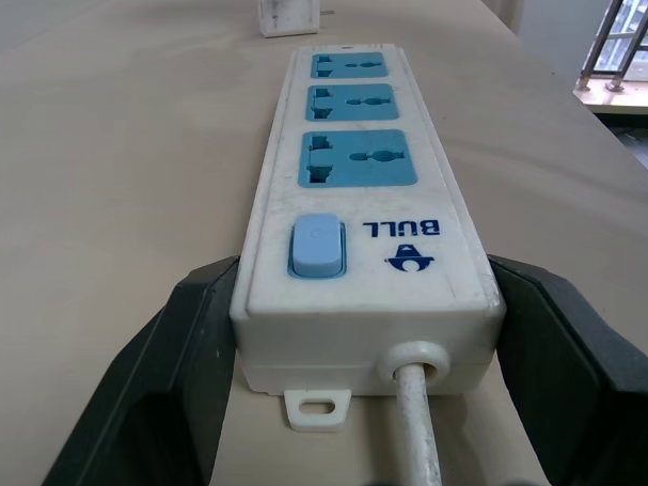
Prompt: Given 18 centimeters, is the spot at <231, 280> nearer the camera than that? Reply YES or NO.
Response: YES

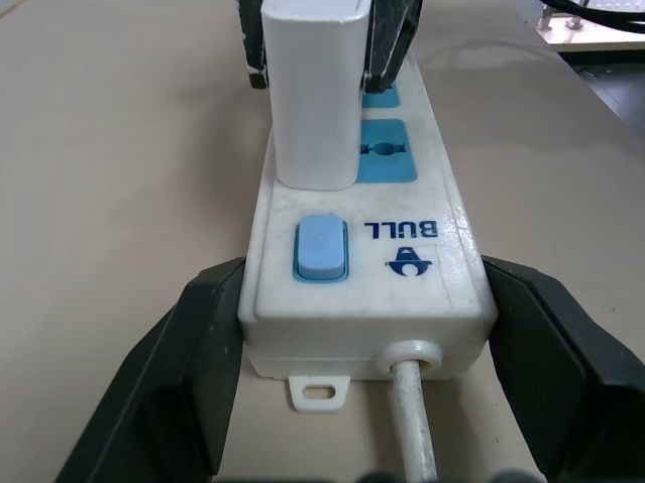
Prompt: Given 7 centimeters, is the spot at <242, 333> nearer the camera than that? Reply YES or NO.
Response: NO

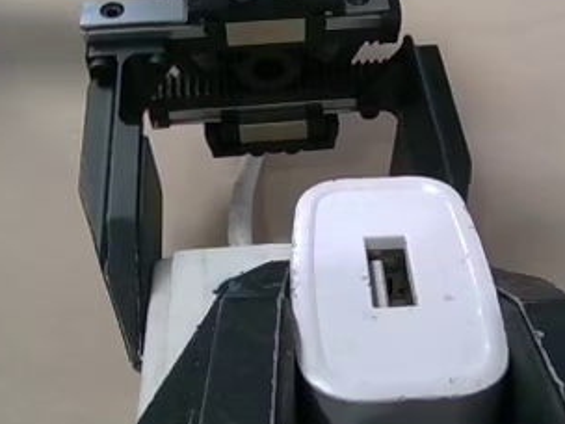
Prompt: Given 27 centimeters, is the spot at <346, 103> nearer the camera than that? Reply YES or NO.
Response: YES

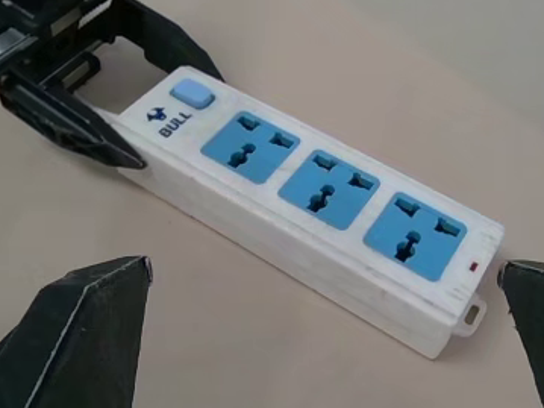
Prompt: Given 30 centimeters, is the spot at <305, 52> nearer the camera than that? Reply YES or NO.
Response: NO

